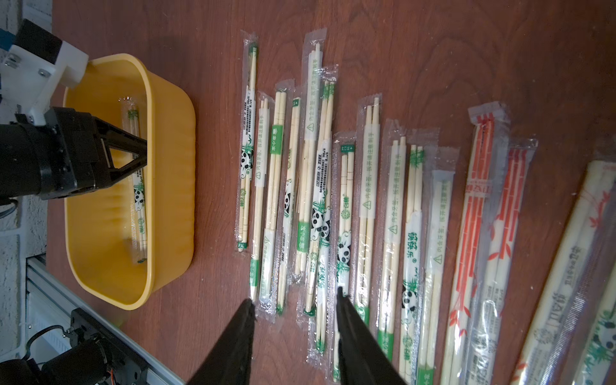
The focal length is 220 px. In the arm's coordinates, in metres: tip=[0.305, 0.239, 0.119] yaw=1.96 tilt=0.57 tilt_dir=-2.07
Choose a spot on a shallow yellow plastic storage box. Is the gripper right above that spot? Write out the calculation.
Shallow yellow plastic storage box: at (120, 281)
Going straight down, the gripper lands at: (344, 248)
Gap right in the picture ≈ -0.267 m
Gap up in the picture ≈ -0.060 m
Picture right, in the arm's axes = (cos(yaw), sin(yaw)) = (cos(1.96), sin(1.96)) = (-0.379, 0.925)
Picture up, in the arm's axes = (-sin(yaw), cos(yaw)) = (-0.925, -0.379)
Move = gap right · picture right + gap up · picture up = -0.267 · (-0.379, 0.925) + (-0.060) · (-0.925, -0.379) = (0.157, -0.224) m
Goal = tip + move = (0.305, 0.239) + (0.157, -0.224) = (0.462, 0.015) m
Distance to move = √(0.157² + (-0.224)²) = 0.274 m
Lined up (within 0.02 m)? 0.274 ≥ 0.02, so no
